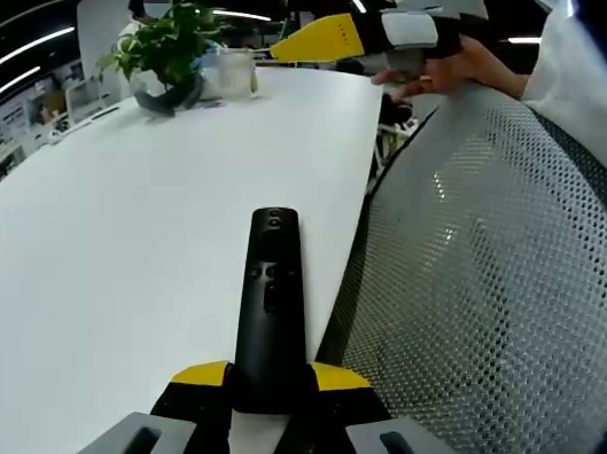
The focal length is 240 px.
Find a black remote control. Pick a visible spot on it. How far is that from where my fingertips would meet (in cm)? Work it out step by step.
Where the fingertips would meet: at (267, 331), depth ≈ 12.4 cm
Black remote control: at (269, 374), depth ≈ 9.9 cm
Ahead = object depth - fingertip depth = 9.9 - 12.4 = -2.5 cm
Right of the fingertips ≈ 0.1 cm
Down from the fingertips ≈ 1.2 cm
Total distance = √(ahead² + right² + down²) = √((-2.5)² + 0.1² + 1.2²) = 2.8 cm
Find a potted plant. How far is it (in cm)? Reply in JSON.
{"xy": [166, 47], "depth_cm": 41.7}
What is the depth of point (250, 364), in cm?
10.3
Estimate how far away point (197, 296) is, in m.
0.159
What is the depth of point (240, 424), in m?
0.098
